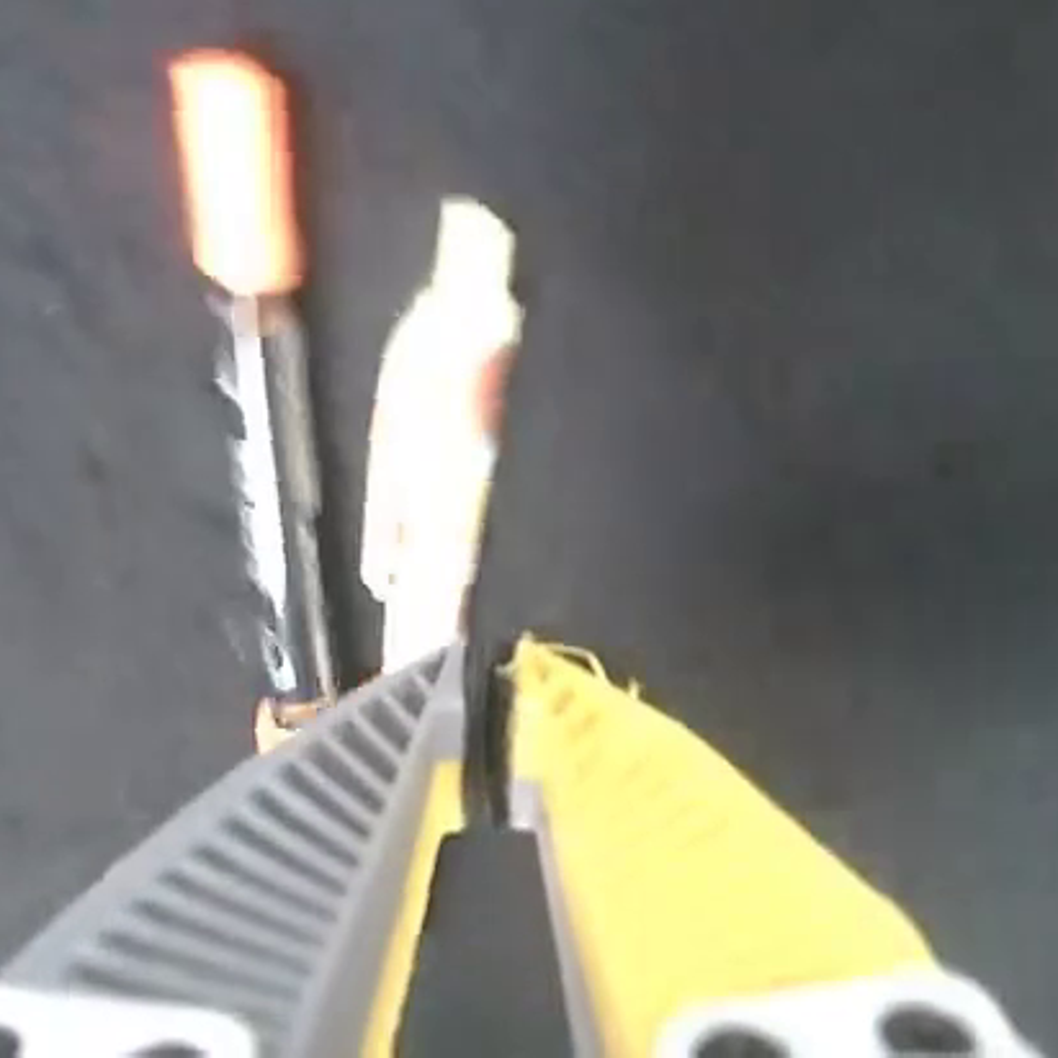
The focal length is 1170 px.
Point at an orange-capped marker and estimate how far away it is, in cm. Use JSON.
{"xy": [230, 99], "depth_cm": 13.5}
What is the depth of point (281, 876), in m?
0.093
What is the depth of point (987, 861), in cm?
20.8
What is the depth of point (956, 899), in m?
0.213
